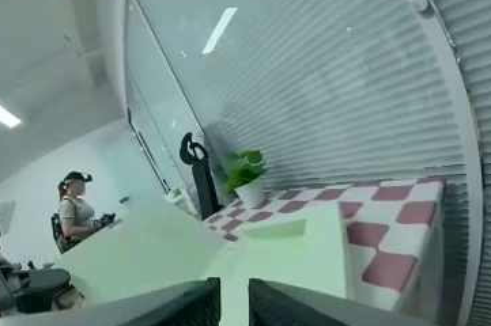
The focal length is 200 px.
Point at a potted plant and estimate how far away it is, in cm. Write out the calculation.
Position in the image: (244, 177)
Endpoints: (244, 204), (246, 151)
Size in the image = √((246 − 244)² + (204 − 151)²) = 53 px
Real size ≈ 19.9 cm
Depth = focal length × real size / size in the image = 200 × 19.9 / 53 = 75.1 cm
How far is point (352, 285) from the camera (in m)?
0.228
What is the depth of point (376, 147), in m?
0.448
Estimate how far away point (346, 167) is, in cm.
54.9
